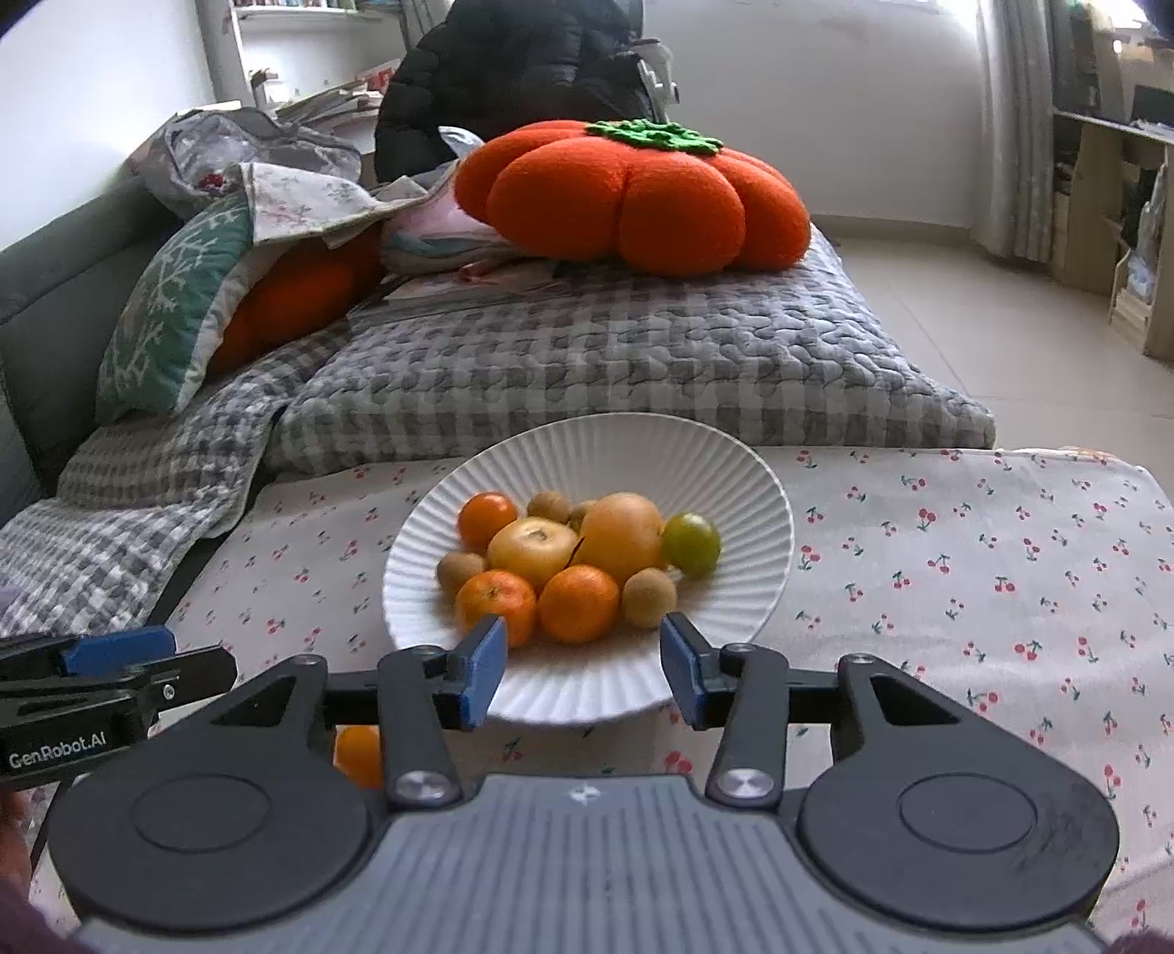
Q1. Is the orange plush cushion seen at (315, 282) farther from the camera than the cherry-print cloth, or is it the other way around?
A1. the orange plush cushion

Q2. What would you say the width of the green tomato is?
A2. 2.8 centimeters

